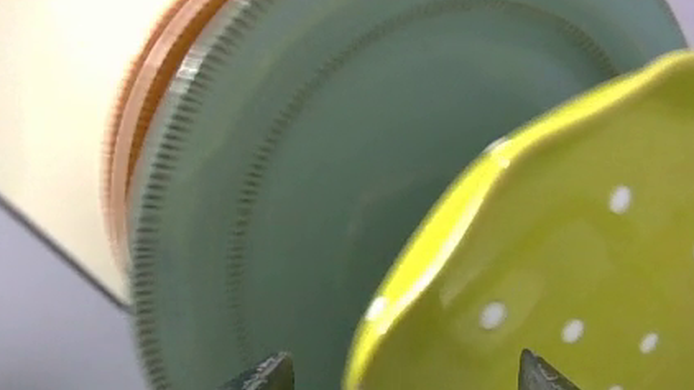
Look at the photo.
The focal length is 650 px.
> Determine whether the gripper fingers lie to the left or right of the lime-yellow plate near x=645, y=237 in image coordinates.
Left
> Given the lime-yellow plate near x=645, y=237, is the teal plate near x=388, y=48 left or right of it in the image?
Left
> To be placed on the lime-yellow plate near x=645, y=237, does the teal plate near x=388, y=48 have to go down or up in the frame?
Down
